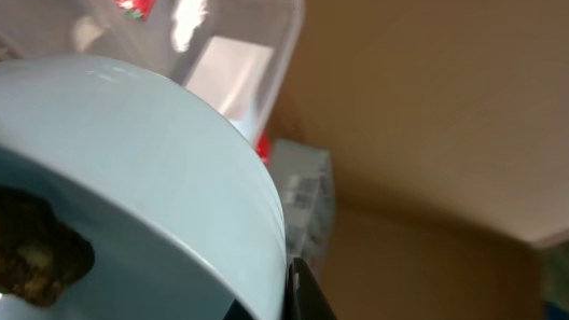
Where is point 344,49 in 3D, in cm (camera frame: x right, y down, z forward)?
(10.1, -18.8, 58.6)

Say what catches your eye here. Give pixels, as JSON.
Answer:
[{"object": "small dark brown chunk", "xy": [14, 240]}]

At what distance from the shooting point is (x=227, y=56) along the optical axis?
0.299 meters

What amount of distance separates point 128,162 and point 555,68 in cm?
61.5

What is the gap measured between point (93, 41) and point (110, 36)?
1.7cm

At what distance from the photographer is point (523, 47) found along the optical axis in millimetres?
482

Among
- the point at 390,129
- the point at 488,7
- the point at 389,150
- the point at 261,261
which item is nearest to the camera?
the point at 261,261

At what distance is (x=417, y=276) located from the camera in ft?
3.513

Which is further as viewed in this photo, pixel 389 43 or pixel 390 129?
pixel 390 129

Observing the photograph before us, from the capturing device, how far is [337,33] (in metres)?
0.560

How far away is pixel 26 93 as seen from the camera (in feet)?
0.204

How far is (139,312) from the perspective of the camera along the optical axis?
0.414 ft

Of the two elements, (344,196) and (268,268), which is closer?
(268,268)

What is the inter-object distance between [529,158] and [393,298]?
1.913 ft

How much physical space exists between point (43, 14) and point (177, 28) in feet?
0.381

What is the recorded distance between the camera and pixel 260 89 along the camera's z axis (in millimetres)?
283

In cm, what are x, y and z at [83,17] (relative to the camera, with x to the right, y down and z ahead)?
(-12.3, -8.7, 21.0)

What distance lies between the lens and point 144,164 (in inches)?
2.46
